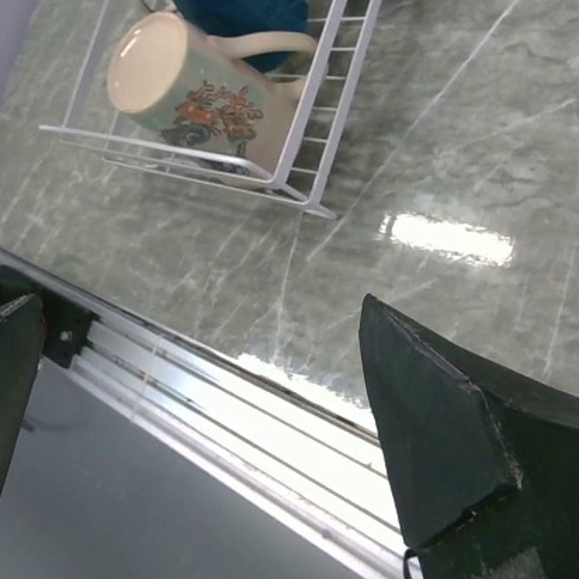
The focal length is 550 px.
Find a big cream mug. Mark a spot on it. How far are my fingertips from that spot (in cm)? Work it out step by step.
Where the fingertips would meet: pixel (197, 311), depth ≈ 14.9 cm
Big cream mug: pixel (176, 77), depth ≈ 34.8 cm
Forward = object depth - fingertip depth = 34.8 - 14.9 = 19.9 cm
Right of the fingertips ≈ -2.1 cm
Down from the fingertips ≈ -12.2 cm
Distance = √(forward² + right² + down²) = √(19.9² + (-2.1)² + (-12.2)²) = 23.4 cm
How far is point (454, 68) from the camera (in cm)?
43.4
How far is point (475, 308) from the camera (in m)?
0.385
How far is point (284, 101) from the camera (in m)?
0.417
